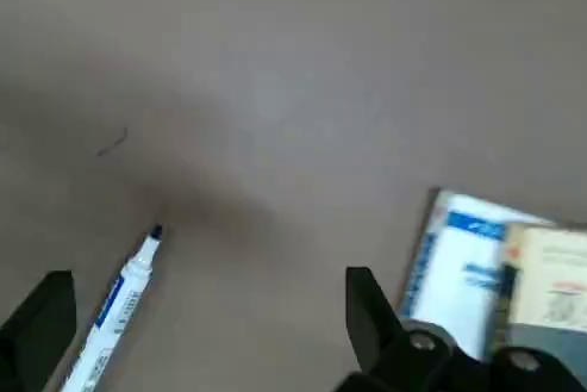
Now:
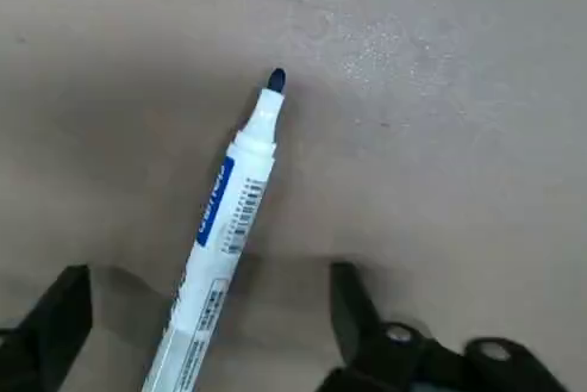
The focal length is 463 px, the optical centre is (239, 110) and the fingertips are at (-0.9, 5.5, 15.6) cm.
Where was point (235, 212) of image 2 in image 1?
[120, 310]
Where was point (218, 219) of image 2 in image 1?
[109, 314]
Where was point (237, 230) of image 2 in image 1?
[120, 320]
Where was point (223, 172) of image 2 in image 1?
[117, 284]
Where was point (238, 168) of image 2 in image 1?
[126, 284]
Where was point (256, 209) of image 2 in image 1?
[134, 306]
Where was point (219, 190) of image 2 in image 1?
[113, 295]
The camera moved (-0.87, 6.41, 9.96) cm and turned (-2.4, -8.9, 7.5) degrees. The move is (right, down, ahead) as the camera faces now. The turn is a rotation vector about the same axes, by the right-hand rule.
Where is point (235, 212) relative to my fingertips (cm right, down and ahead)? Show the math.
In image 1: (120, 310)
Lens distortion: small
Corrected for the turn = (120, 310) rotated by (2.4, 8.9, -7.5) degrees = (220, 292)
Disparity in y = 292 - 212 = 80 px
Pixels from centre = 292 - 110 = 182 px
Depth = (focal length * move down - pixels from centre * move ahead) / disparity = (463 * 6.41 - 182 * 9.96) / 80 = (2967.83 - 1812.72) / 80 = 1155.11 / 80 = 14.4 cm
Right of the camera = (x - centre x) * depth / focal length = (235 - 239) * 14.4 / 463 = -0.1 cm
Down from the camera = (y - centre y) * depth / focal length = (212 - 110) * 14.4 / 463 = 3.2 cm
Offset = (right, down, depth) - fingertips = (-0.1, 3.2, 14.4) - (-0.9, 5.5, 15.6) = (0.8, -2.3, -1.2) cm
Between the fingers? no
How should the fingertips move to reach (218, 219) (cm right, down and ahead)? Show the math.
In image 1: (109, 314)
Lens distortion: small
Corrected for the turn = (109, 314) rotated by (2.4, 8.9, -7.5) degrees = (210, 296)
Disparity in y = 296 - 219 = 77 px
Pixels from centre = 296 - 110 = 186 px
Depth = (focal length * move down - pixels from centre * move ahead) / disparity = (463 * 6.41 - 186 * 9.96) / 77 = (2967.83 - 1852.56) / 77 = 1115.27 / 77 = 14.5 cm
Right of the camera = (x - centre x) * depth / focal length = (218 - 239) * 14.5 / 463 = -0.7 cm
Down from the camera = (y - centre y) * depth / focal length = (219 - 110) * 14.5 / 463 = 3.4 cm
Offset = (right, down, depth) - fingertips = (-0.7, 3.4, 14.5) - (-0.9, 5.5, 15.6) = (0.2, -2.1, -1.1) cm
Between the fingers? no
